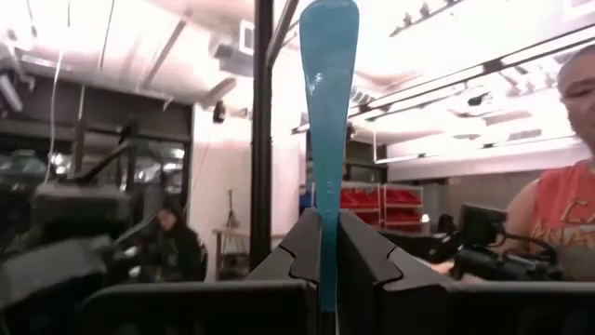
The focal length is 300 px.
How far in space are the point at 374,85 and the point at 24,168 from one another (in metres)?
4.558

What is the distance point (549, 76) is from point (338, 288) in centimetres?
452.9

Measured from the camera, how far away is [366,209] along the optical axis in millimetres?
4877

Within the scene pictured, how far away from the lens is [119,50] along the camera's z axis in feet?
11.636

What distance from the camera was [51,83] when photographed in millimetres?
3914

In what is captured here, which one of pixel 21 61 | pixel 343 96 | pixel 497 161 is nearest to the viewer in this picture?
pixel 343 96

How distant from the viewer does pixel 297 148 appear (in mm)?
4796

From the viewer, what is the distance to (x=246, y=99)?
4.585m

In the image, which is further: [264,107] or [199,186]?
[199,186]

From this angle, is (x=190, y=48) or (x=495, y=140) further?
(x=495, y=140)

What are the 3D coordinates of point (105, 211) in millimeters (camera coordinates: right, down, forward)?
(-148, 31, 227)

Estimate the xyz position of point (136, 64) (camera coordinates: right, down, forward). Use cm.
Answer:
(-209.7, -134.7, 380.7)

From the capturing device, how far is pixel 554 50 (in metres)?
2.155

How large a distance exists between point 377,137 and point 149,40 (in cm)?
392.3

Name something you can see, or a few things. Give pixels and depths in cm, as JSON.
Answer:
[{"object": "light-blue spoon handle", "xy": [327, 140], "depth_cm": 9.7}]

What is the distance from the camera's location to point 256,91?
666 millimetres

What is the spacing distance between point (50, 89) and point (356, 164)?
4724 mm

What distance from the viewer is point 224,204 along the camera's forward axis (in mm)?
4843
